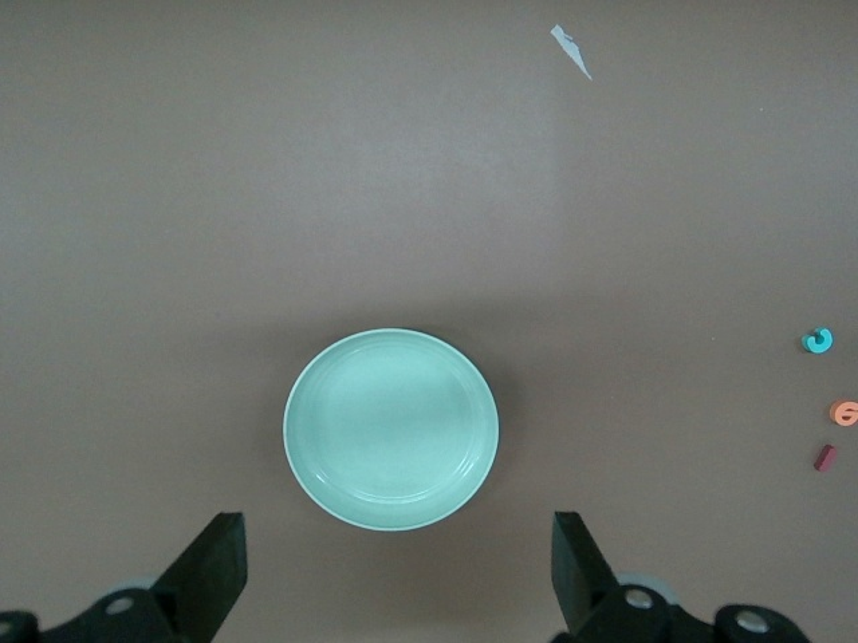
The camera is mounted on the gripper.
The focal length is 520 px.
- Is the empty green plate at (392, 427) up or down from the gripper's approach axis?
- down
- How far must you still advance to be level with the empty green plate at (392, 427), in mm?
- 328 mm
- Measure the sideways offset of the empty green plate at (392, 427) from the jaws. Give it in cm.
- left: 2.9 cm
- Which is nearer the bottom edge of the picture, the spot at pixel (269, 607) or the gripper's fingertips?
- the spot at pixel (269, 607)
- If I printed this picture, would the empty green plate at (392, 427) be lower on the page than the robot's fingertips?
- no
